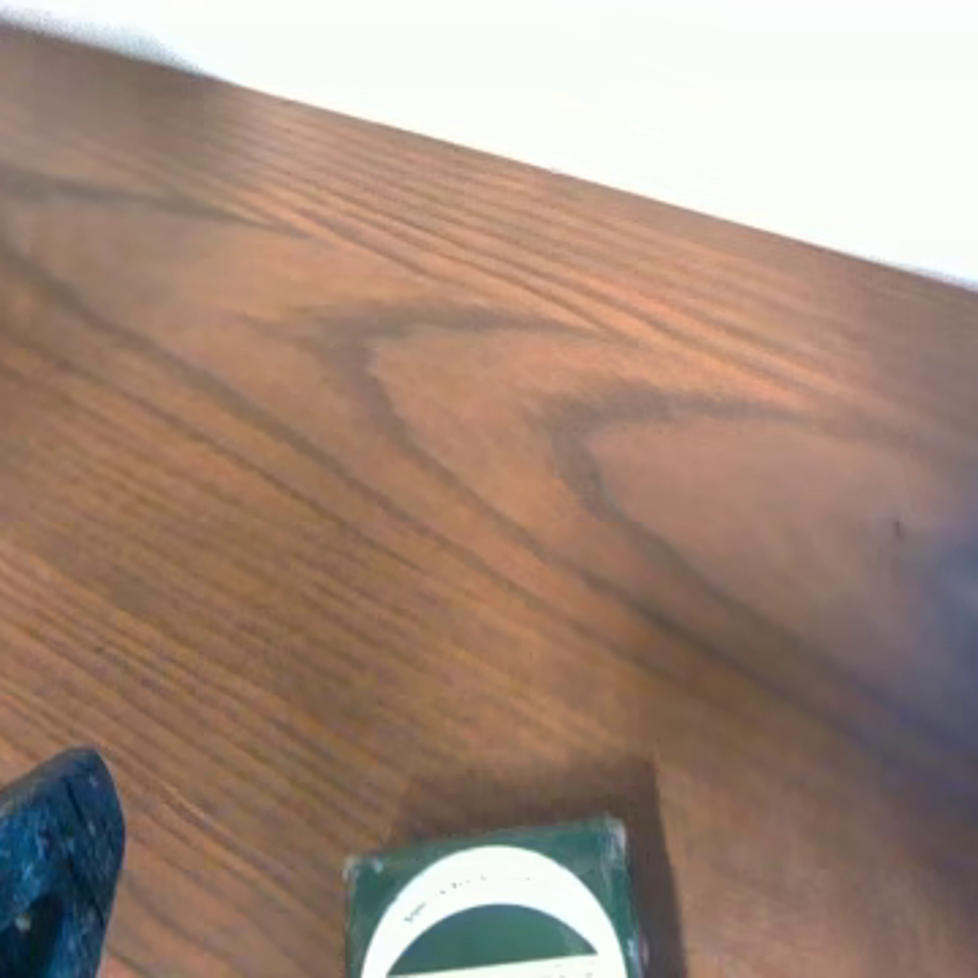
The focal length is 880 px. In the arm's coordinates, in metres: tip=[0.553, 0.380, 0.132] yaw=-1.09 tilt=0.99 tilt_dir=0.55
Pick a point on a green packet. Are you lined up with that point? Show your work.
Green packet: at (501, 906)
Going straight down, the gripper lands at: (602, 919)
Gap right in the image ~ -0.021 m
Gap up in the image ~ 0.002 m
Image right, in the arm's axes = (cos(yaw), sin(yaw)) = (cos(-1.09), sin(-1.09)) = (0.462, -0.887)
Image up, in the arm's axes = (-sin(yaw), cos(yaw)) = (0.887, 0.462)
Move = gap right * image right + gap up * image up = -0.021 * (0.462, -0.887) + 0.002 * (0.887, 0.462) = (-0.008, 0.020) m
Goal = tip + move = (0.553, 0.380) + (-0.008, 0.020) = (0.545, 0.400) m
Distance to move = sqrt((-0.008)**2 + 0.020**2) = 0.022 m
Lined up (within 0.02 m)? 0.022 >= 0.02, so no
